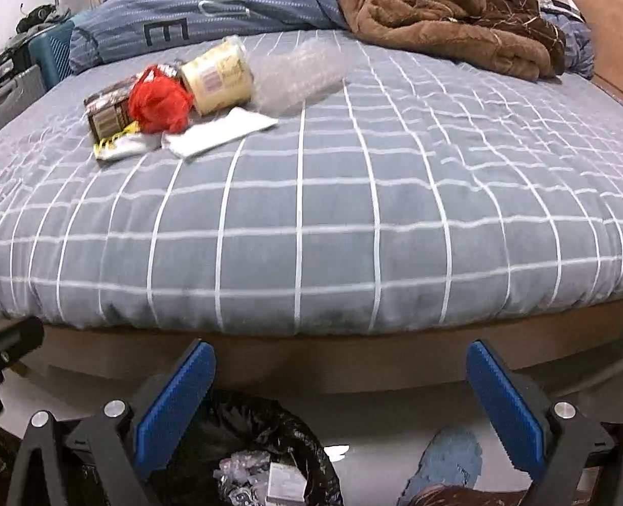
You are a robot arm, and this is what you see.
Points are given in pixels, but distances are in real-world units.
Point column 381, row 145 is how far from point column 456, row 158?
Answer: 70mm.
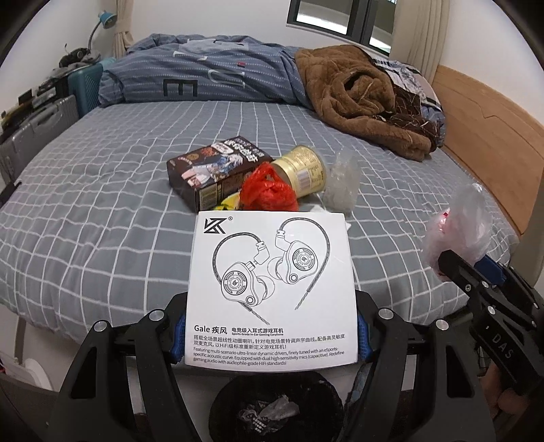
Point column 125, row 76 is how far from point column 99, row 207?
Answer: 794mm.
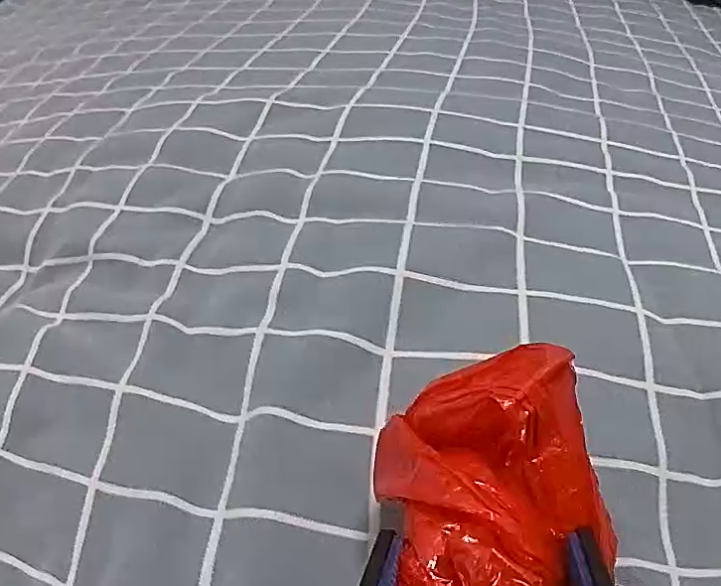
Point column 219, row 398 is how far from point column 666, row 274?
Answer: 197mm.
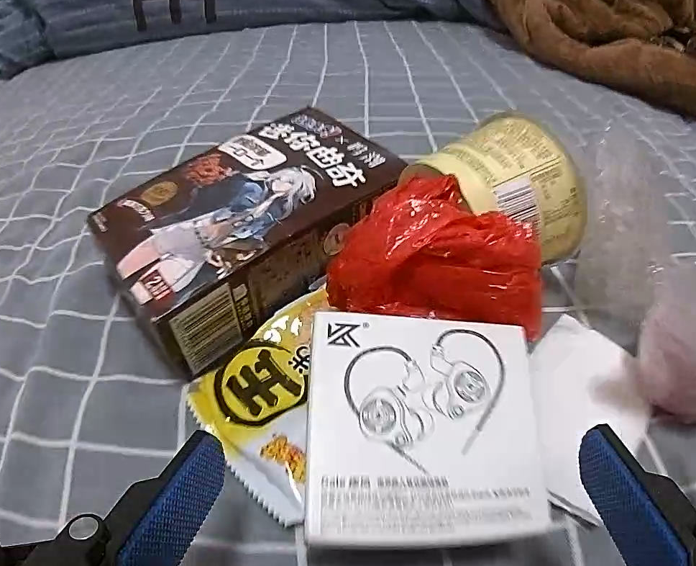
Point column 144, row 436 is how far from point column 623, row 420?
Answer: 203mm.
